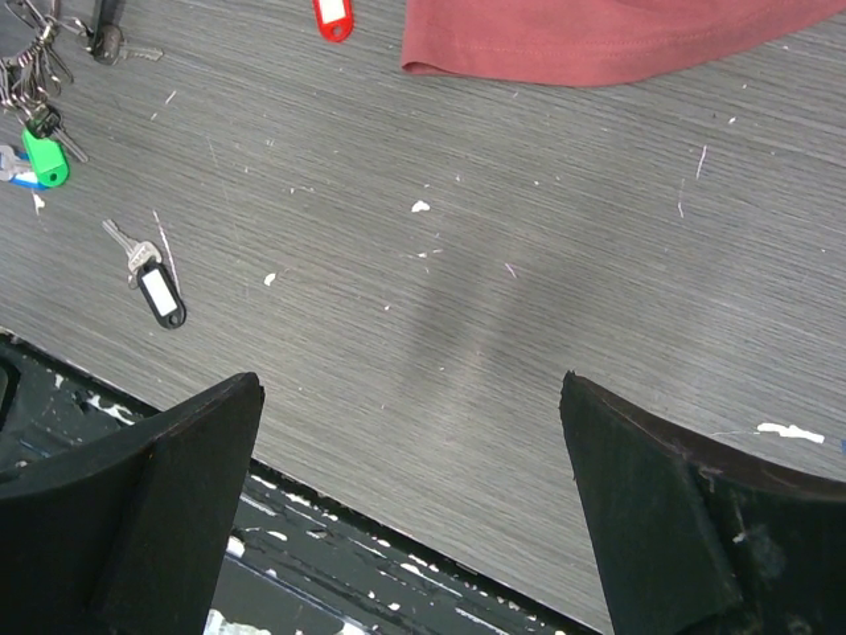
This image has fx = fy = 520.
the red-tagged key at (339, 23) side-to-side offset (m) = left: 0.04
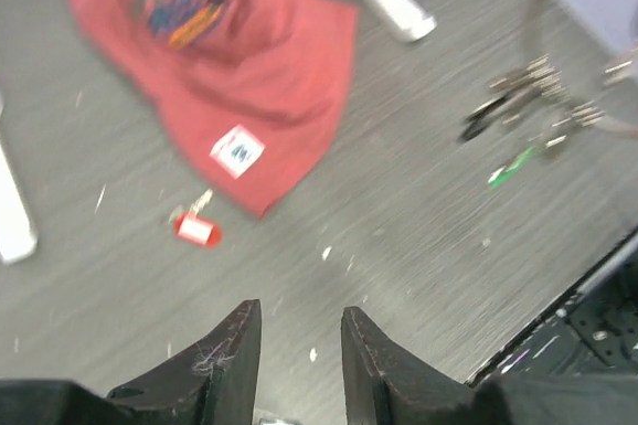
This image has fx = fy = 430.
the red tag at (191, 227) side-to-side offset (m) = left: 0.12
